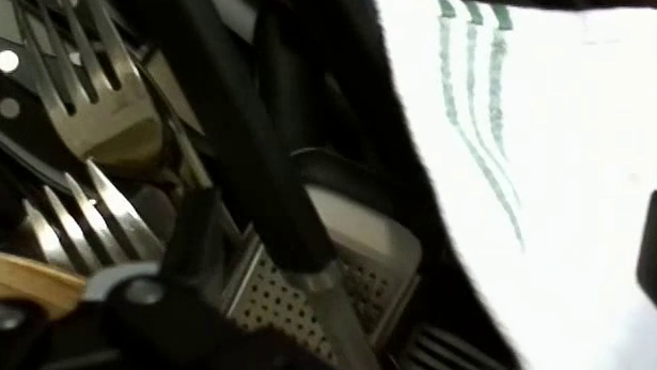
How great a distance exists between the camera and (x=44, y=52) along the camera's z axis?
0.281 m

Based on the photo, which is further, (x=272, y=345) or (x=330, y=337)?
(x=330, y=337)

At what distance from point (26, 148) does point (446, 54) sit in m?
0.152

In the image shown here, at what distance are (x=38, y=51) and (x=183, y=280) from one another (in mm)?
183

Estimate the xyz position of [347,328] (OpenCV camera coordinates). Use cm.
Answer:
(0.6, 4.6, 25.7)

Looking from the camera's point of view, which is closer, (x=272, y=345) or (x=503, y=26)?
(x=272, y=345)

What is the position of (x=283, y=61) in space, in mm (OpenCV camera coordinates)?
(-17, -45, 283)

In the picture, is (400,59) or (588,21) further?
(588,21)

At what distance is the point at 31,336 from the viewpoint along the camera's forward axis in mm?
104

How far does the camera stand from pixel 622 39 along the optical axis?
27.6 cm

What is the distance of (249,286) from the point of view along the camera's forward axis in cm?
28.4

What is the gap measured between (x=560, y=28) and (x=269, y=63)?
0.338 ft

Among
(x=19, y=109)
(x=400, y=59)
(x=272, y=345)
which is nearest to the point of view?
(x=272, y=345)

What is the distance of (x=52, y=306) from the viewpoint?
0.886 feet

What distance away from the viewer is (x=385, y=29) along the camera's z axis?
25.1 centimetres

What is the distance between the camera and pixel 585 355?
0.796ft

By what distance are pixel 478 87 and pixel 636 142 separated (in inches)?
2.15

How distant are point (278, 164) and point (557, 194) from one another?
98 millimetres

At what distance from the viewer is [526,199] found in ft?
0.867

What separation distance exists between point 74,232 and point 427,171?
0.428 ft

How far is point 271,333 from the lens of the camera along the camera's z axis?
0.333 ft

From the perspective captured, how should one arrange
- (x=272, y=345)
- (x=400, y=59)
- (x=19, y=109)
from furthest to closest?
(x=19, y=109)
(x=400, y=59)
(x=272, y=345)

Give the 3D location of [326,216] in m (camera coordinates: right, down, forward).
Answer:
(-0.001, 0.011, 0.271)
